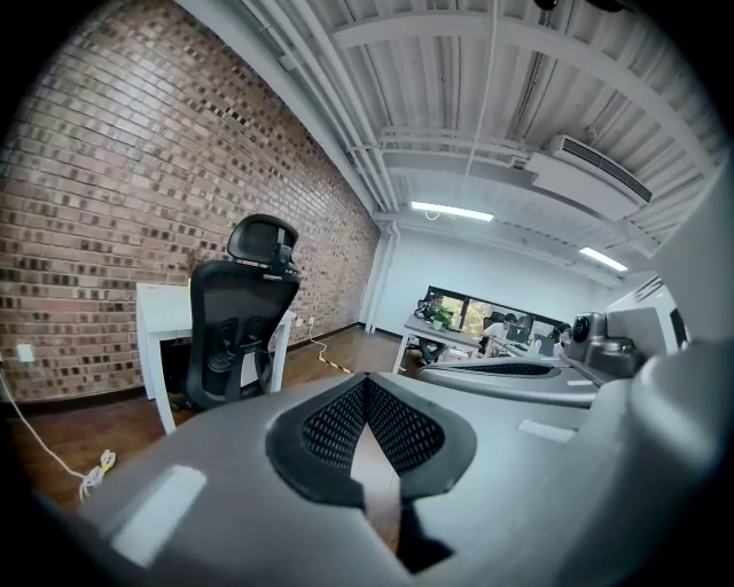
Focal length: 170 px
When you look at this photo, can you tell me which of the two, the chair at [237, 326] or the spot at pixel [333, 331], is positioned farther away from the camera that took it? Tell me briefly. The spot at pixel [333, 331], by depth.
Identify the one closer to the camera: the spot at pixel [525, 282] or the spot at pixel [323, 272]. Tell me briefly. Going with the spot at pixel [323, 272].
